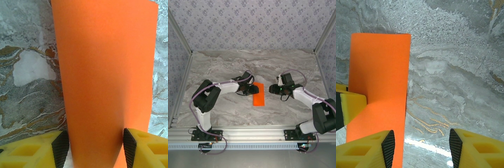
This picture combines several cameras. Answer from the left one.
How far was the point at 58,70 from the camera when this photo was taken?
0.081 m

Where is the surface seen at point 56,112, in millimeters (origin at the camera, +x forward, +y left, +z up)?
(86, 17, -18)

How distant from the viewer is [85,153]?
9.0 cm

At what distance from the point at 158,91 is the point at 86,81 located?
0.089m

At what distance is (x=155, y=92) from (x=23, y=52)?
117 millimetres

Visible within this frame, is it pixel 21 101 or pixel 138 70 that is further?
pixel 138 70

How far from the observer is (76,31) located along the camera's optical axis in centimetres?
7.0

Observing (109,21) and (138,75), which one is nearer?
(109,21)

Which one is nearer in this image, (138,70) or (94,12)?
(94,12)

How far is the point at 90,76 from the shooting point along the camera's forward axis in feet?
0.254

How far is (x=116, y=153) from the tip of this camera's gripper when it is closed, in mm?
24

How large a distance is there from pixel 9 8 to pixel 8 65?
26 mm

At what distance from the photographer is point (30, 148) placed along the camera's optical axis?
71mm

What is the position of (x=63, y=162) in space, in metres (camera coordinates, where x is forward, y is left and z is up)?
(0.091, 0.014, -0.052)

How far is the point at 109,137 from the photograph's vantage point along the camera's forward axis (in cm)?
9.2

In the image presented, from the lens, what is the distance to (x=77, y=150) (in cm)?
9.1

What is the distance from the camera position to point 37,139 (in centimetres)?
7.4

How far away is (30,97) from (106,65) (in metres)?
0.046

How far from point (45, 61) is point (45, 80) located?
1.1 cm

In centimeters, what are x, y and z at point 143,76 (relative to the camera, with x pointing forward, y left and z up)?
(10.9, -4.9, 0.6)

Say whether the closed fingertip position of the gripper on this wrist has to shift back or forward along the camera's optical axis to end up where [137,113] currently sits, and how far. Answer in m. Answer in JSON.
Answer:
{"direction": "forward", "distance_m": 0.022}

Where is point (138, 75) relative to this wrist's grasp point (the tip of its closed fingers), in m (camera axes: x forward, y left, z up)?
(0.011, -0.035, 0.042)

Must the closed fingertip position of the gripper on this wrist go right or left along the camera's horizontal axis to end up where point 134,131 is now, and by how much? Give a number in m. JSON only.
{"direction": "right", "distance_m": 0.023}

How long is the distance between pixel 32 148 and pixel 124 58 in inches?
2.97

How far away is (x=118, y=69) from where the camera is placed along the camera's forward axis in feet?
0.292
